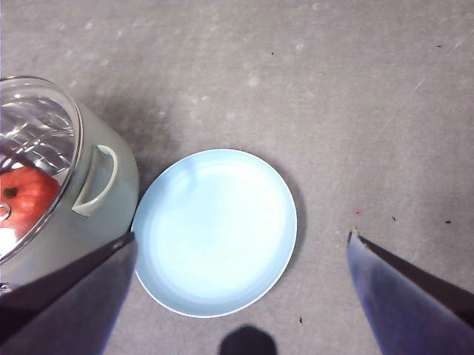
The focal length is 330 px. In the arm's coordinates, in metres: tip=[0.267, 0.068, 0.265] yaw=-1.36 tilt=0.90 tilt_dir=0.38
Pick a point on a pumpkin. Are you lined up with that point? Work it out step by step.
Pumpkin: pixel (26, 197)
Spot straight below the gripper: (288, 317)
Error right in the image ≈ -0.265 m
Error up in the image ≈ 0.112 m
Image right, in the arm's axes = (cos(yaw), sin(yaw)) = (cos(-1.36), sin(-1.36)) = (0.209, -0.978)
Image up, in the arm's axes = (-sin(yaw), cos(yaw)) = (0.978, 0.209)
Move = error right × image right + error up × image up = -0.265 × (0.209, -0.978) + 0.112 × (0.978, 0.209) = (0.054, 0.283) m
Goal = tip + move = (0.267, 0.068) + (0.054, 0.283) = (0.321, 0.351) m
Length of the move = √(0.054² + 0.283²) = 0.288 m
Lined up (within 0.02 m)? 0.288 ≥ 0.02, so no
